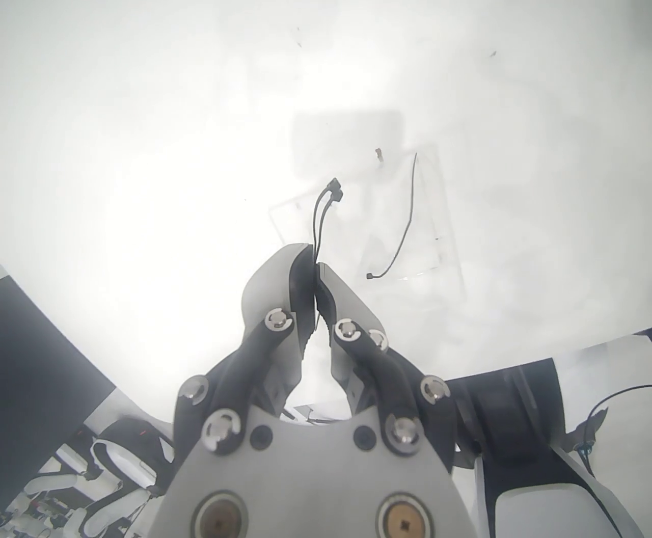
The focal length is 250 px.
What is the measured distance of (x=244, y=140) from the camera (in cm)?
16.6

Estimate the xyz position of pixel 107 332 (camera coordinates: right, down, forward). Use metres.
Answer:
(-0.278, 0.085, 0.310)

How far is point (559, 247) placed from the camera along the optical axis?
15.6 cm

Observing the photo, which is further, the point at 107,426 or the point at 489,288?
the point at 107,426

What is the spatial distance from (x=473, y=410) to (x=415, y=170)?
0.812m

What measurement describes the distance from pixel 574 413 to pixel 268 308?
95.7cm

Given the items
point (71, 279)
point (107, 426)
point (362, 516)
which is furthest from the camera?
point (107, 426)

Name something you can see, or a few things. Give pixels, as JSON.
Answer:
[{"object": "black looped zip tie", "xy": [326, 204]}, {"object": "loose zip tie", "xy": [409, 221]}, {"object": "clear flat tray", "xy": [433, 239]}]

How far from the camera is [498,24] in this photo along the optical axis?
0.112 m

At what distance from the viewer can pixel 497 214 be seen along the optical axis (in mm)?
155

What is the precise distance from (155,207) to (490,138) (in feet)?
0.824

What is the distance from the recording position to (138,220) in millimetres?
215

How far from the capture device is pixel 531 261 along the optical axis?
164 millimetres

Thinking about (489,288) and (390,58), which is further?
(489,288)

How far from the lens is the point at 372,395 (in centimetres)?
7.2

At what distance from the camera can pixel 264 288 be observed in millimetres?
95

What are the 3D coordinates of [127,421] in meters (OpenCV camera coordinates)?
(-1.527, 1.227, 1.845)
